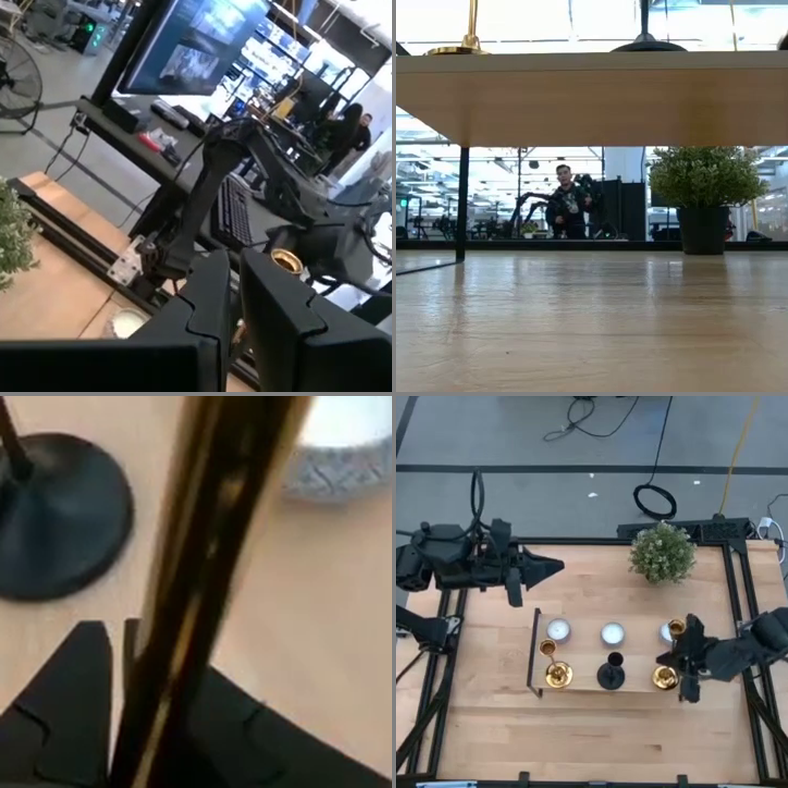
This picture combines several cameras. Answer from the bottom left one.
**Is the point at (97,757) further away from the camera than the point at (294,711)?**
no

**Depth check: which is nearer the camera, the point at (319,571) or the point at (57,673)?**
point at (57,673)

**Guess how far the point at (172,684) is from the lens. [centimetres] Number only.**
7.1

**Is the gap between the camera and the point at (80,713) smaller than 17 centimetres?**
yes

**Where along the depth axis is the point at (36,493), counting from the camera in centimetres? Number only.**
22.2

